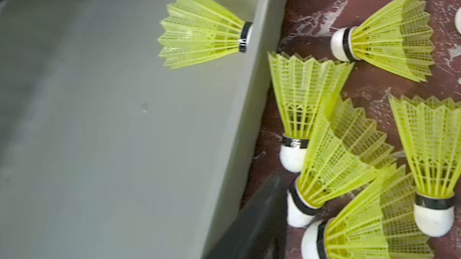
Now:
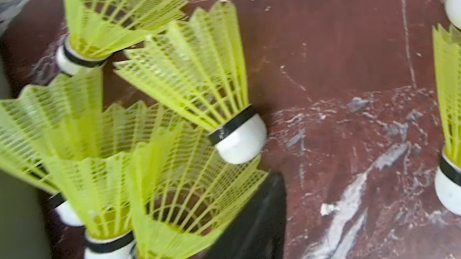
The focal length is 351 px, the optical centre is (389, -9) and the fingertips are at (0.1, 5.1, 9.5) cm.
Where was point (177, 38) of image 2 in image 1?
[439, 119]
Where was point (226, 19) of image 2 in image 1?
out of view
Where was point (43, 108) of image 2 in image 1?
[326, 79]
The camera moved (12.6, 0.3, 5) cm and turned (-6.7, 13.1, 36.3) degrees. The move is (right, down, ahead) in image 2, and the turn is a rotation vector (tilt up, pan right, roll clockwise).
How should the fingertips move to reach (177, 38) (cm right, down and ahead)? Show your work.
In image 1: (439, 119)
Lens distortion: small
Corrected for the turn = (439, 119) rotated by (6.7, -13.1, -36.3) degrees = (413, 47)
Disparity in x = 413 - 177 = 236 px
Pixels from centre = 413 - 389 = 24 px
Depth = (focal length · move right - pixels from centre · move ahead) / disparity = (351 · 12.6 - 24 · 5) / 236 = (4422.6 - 120) / 236 = 4302.6 / 236 = 18.2 cm
Right of the camera = (x - centre x) · depth / focal length = (177 - 389) · 18.2 / 351 = -11.0 cm
Down from the camera = (y - centre y) · depth / focal length = (38 - (-9)) · 18.2 / 351 = 2.4 cm
Offset = (right, down, depth) - fingertips = (-11.0, 2.4, 18.2) - (0.1, 5.1, 9.5) = (-11.1, -2.7, 8.7) cm
Would the fingertips close on that exact spot? no
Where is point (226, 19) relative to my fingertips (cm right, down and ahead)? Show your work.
In image 1: out of view, so can't triangulate
Estimated depth ≈ 19.7 cm
Right of the camera = (x - centre x) · depth / focal length = (226 - 389) · 19.7 / 351 = -9.1 cm
Down from the camera = (y - centre y) · depth / focal length = (19 - (-9)) · 19.7 / 351 = 1.6 cm
Offset = (right, down, depth) - fingertips = (-9.1, 1.6, 19.7) - (0.1, 5.1, 9.5) = (-9.2, -3.5, 10.2) cm
Would the fingertips close on that exact spot? no
